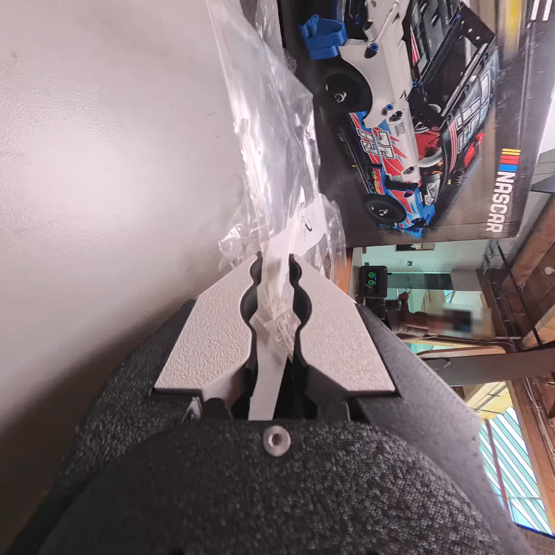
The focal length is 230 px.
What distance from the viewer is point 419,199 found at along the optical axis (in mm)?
300

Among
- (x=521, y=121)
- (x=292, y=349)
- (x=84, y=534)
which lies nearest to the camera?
(x=84, y=534)

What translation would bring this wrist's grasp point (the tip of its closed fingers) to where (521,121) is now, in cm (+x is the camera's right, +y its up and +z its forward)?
(25.4, 14.8, 9.0)

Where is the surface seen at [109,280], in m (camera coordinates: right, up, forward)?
(-0.072, -0.001, 0.100)

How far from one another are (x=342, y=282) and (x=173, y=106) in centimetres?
26.5

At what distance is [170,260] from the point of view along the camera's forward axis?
0.129 m

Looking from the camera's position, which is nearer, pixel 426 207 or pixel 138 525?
pixel 138 525

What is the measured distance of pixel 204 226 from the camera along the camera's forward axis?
0.153 m

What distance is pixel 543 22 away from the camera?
0.210 metres

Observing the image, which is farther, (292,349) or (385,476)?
(292,349)

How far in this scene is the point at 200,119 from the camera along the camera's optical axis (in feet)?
0.485

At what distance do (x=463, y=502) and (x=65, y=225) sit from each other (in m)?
0.133

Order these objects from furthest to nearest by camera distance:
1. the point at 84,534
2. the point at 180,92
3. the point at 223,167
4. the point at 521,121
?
the point at 521,121 → the point at 223,167 → the point at 180,92 → the point at 84,534

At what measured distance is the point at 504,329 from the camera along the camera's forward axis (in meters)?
4.433

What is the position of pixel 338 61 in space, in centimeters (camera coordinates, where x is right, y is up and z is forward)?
(6.9, 24.3, 26.2)

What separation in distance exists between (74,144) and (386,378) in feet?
0.442

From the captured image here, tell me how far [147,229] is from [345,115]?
0.925 ft

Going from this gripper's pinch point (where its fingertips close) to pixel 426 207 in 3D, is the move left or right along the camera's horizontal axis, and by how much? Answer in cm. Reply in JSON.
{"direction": "right", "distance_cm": 19.3}

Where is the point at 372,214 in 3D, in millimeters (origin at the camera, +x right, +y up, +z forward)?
(133, 88, 326)

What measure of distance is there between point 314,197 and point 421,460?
9.46 inches

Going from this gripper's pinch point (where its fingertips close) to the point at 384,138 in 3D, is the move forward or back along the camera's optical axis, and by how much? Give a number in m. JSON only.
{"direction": "forward", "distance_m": 0.129}

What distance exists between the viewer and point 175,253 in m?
0.132

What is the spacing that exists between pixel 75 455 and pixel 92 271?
0.067 m

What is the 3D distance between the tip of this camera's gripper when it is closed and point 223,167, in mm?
77

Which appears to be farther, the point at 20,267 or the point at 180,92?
the point at 180,92

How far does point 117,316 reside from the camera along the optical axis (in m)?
0.103

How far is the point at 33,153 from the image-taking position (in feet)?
0.254
